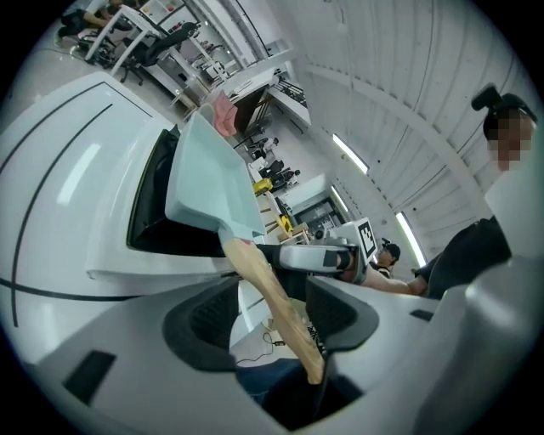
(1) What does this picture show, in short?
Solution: A wide, round-edged view of a gripper holding a pale blue pan by its wooden handle in a bright workspace with people in the background.
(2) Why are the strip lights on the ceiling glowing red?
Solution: They aren't red; they're glowing white.
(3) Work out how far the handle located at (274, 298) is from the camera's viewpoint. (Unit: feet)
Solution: 0.3 ft
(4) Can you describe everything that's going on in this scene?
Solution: A gripper with dark jaws holds the wooden handle of a pale blue, square-cornered pan beside a white surface with black lines. Behind it is a bright, busy workspace with desks, chairs and equipment under a white ceiling with strip lights. A few people are around, including one at the right edge with dark headgear.
